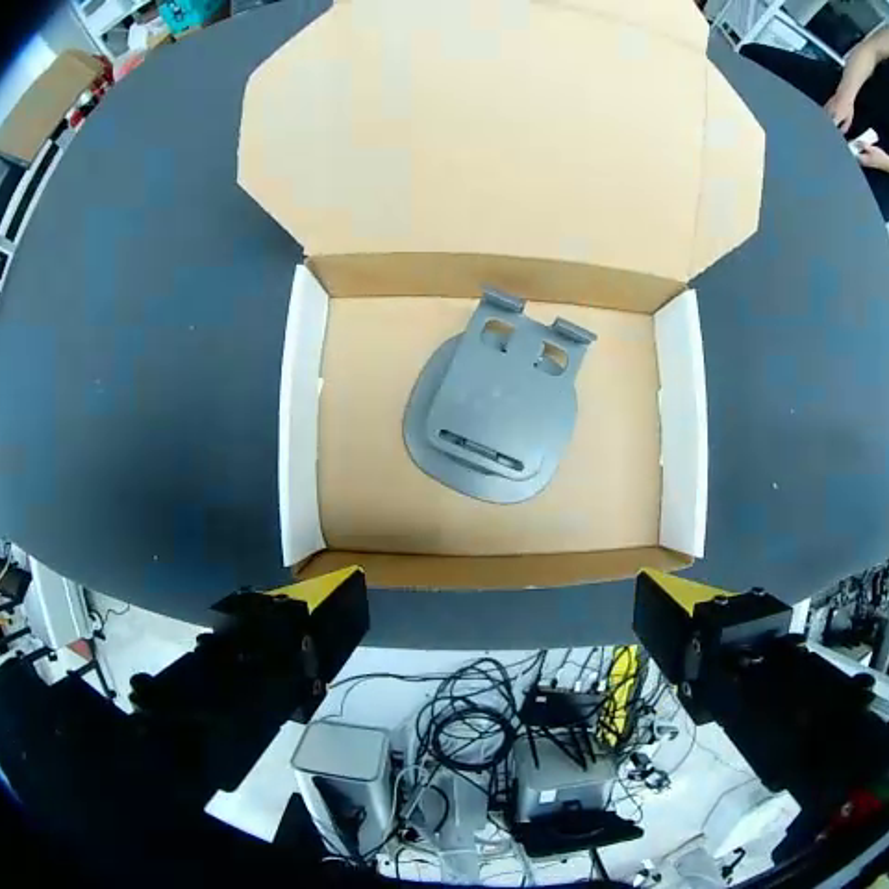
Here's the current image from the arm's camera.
### If I'm looking through this camera, how far away is the dark grey metal phone stand? Round it. Tell me briefly.
It's about 17 cm away.

### width of the dark grey metal phone stand? Round it. Tell me briefly.
I'd say 8 cm.

